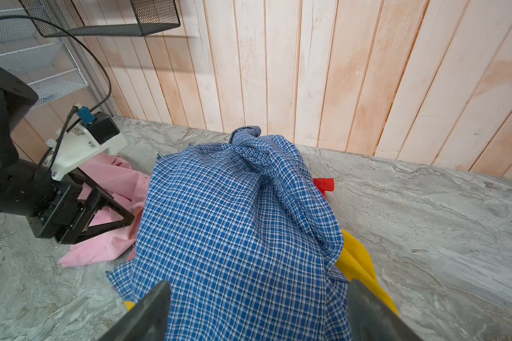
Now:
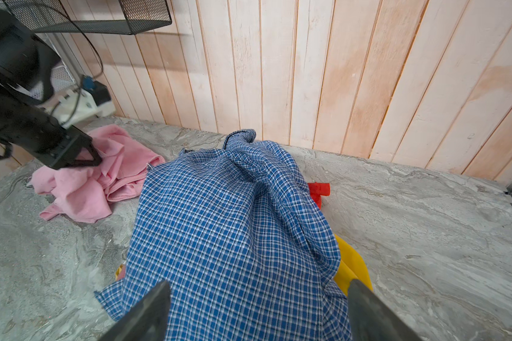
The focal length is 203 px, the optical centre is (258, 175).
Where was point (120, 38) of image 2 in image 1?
[131, 41]
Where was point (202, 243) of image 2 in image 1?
[209, 225]
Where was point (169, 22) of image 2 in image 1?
[178, 25]
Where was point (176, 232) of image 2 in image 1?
[184, 215]
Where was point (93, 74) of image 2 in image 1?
[104, 77]
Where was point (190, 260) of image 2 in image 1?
[197, 240]
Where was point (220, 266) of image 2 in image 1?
[226, 246]
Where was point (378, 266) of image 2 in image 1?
[383, 259]
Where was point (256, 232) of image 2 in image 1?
[261, 217]
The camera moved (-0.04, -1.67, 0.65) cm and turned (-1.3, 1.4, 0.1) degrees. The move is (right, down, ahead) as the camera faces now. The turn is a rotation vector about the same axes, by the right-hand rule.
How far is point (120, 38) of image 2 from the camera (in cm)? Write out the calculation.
Match in image 1: (131, 41)
Lens distortion: small, but non-square pixels can throw off triangulation
Depth ≈ 54.1 cm
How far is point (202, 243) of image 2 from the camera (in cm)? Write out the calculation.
Match in image 1: (209, 225)
Lens distortion: small
With the camera's turn undone = (209, 225) rotated by (1.3, -1.4, -0.1) degrees = (204, 221)
Disparity in y = 221 − 243 = -22 px
Pixels from centre = 221 − 175 = 46 px
Depth = (focal length × move down − pixels from centre × move ahead) ÷ disparity = (203 × (-1.67) − 46 × 0.65) ÷ (-22) = (-339.01 − 29.9) ÷ (-22) = -368.91 ÷ (-22) = 16.8 cm
